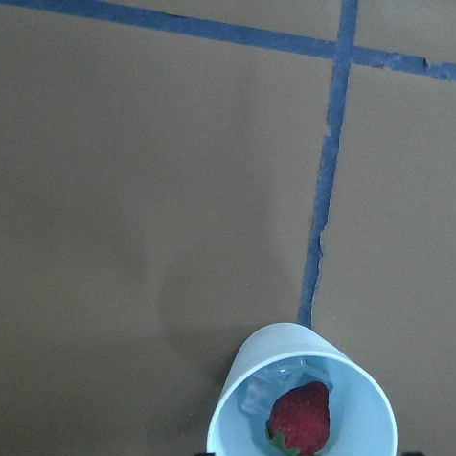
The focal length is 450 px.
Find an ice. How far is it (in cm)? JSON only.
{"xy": [282, 376], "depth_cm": 24.9}
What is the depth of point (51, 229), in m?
0.241
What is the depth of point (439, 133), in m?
0.258
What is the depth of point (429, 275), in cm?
26.4
